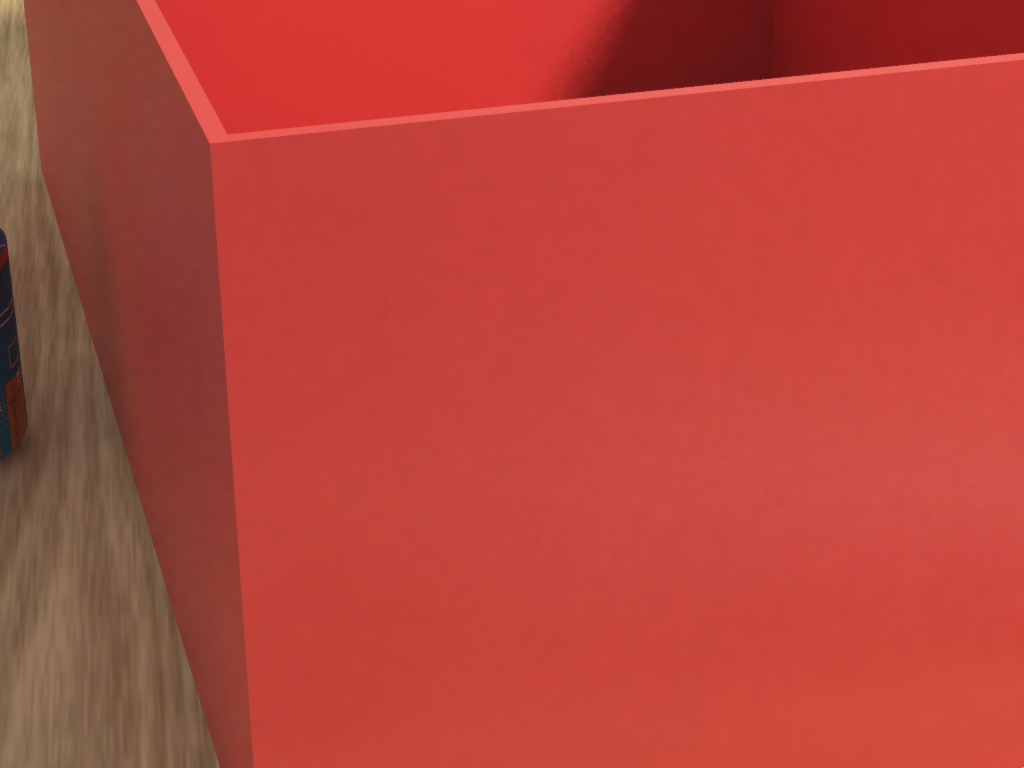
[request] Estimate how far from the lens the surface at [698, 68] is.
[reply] 1184 millimetres
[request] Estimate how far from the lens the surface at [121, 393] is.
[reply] 816 millimetres
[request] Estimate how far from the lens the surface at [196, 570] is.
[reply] 642 millimetres
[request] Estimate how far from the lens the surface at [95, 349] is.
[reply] 913 millimetres
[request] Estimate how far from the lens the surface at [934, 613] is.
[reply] 614 millimetres
